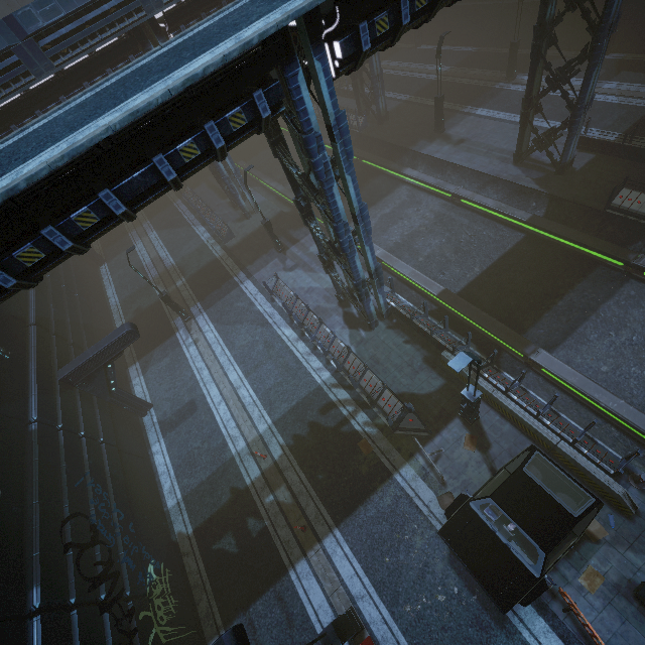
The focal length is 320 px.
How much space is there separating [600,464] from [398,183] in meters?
20.4

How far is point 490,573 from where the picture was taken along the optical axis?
8.56 metres

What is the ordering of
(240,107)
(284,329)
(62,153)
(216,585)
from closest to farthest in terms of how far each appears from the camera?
(62,153) < (240,107) < (216,585) < (284,329)

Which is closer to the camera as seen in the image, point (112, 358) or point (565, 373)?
point (565, 373)

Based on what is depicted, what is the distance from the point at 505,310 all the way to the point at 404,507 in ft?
33.6

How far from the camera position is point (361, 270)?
42.5 ft

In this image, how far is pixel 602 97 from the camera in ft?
67.6

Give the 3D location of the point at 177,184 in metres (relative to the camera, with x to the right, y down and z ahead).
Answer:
(-3.46, -3.29, 7.71)

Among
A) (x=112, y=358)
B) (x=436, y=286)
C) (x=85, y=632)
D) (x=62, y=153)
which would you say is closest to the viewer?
(x=62, y=153)

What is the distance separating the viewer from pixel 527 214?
17.7m

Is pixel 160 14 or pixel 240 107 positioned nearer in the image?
pixel 240 107

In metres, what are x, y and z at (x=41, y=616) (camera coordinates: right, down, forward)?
(-6.59, 6.90, 7.57)

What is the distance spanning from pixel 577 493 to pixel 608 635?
11.9 ft

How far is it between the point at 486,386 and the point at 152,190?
12.5 metres

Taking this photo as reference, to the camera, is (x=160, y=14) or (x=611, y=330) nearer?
(x=611, y=330)

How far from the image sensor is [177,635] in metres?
10.5

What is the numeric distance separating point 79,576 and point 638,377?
1992 cm

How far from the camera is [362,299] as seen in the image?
1410cm

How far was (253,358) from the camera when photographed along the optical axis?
17.5m

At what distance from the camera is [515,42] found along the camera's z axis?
23.0 meters

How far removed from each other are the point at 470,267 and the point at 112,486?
19350 mm

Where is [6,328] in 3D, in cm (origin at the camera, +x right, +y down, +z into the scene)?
(-1322, 23, 1349)

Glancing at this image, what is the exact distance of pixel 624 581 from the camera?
899 centimetres
